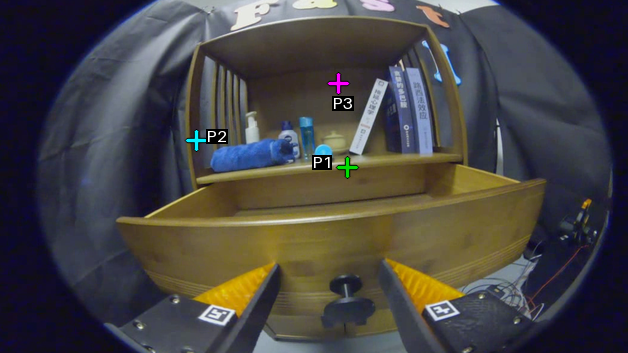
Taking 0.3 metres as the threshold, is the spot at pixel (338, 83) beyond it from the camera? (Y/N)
Y.

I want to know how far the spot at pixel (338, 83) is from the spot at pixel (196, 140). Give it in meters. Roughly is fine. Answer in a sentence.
The spot at pixel (338, 83) and the spot at pixel (196, 140) sit about 0.52 metres from each other.

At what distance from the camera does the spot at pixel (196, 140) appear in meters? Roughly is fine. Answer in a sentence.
The spot at pixel (196, 140) has a depth from the camera of 0.35 metres.

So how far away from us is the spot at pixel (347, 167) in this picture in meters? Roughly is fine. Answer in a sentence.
From the viewpoint of this photo, the spot at pixel (347, 167) is 0.33 metres away.

